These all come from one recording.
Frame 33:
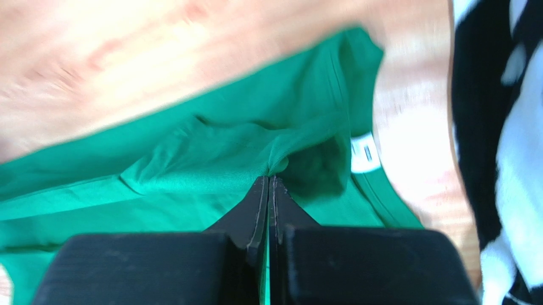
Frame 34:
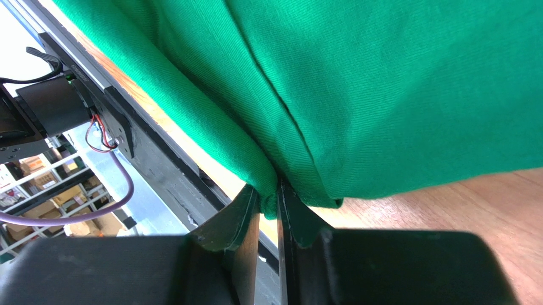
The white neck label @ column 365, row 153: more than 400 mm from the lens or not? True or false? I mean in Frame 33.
false
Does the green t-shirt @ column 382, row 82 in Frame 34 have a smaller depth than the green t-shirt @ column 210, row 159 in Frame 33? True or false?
true
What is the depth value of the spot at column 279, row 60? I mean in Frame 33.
239 mm
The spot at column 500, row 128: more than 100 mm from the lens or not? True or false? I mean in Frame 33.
true
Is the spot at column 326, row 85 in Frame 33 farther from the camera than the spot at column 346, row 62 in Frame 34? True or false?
true
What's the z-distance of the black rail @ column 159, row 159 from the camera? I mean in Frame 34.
300 mm
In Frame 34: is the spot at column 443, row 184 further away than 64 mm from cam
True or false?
true
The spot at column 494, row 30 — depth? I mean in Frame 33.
186 mm
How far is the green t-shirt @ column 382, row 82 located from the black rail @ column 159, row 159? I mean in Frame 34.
267 mm
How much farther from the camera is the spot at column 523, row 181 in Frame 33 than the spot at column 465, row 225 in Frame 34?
76 mm
